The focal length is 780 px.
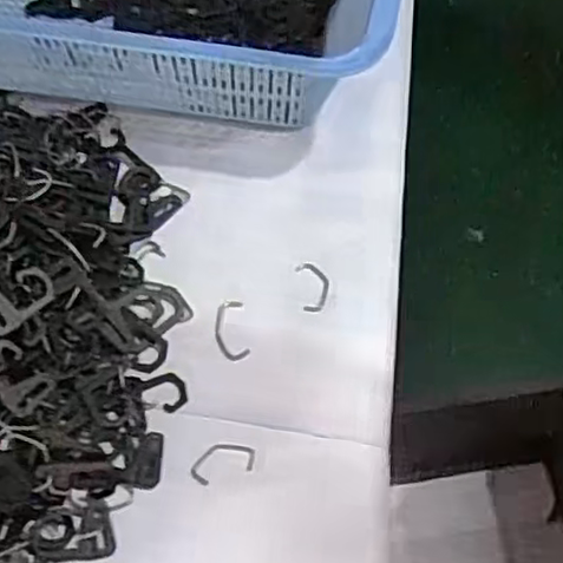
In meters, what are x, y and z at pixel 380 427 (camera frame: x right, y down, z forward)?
(0.059, 0.087, 0.460)

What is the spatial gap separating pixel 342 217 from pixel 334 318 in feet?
0.245

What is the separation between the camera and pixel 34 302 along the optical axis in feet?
1.446

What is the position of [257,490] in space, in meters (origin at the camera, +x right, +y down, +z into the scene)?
(-0.014, 0.120, 0.440)

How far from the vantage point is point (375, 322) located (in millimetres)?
488

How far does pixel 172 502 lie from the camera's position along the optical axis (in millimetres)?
432

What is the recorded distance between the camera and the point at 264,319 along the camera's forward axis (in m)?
0.487

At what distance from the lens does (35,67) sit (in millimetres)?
520

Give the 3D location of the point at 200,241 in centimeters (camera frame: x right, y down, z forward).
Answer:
(-5.3, -2.5, 50.7)

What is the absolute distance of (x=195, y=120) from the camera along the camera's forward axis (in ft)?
1.794

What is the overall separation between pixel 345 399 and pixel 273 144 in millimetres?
189

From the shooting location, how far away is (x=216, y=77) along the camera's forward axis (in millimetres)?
496

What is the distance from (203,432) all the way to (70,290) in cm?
11.2

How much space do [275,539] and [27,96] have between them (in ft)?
1.116

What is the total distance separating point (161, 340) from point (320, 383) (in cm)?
10.0

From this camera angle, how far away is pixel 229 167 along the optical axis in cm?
53.6

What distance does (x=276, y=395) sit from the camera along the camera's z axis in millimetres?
465
